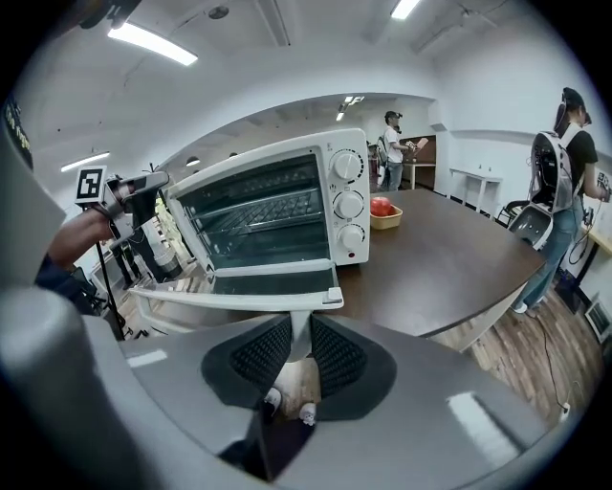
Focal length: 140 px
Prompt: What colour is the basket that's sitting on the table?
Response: Yellow

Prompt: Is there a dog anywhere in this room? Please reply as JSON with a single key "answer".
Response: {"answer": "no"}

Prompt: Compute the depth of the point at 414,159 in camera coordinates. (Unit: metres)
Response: roughly 3.048 m

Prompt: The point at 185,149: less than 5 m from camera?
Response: yes

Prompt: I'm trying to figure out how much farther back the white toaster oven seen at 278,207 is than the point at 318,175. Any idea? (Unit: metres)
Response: roughly 0.045 m

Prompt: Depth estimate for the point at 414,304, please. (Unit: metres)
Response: roughly 0.212 m

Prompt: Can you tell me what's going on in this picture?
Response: A gripper is at the partly open door of a white toaster oven on a dark brown table, in a bright white room where people wearing backpacks stand in the background.

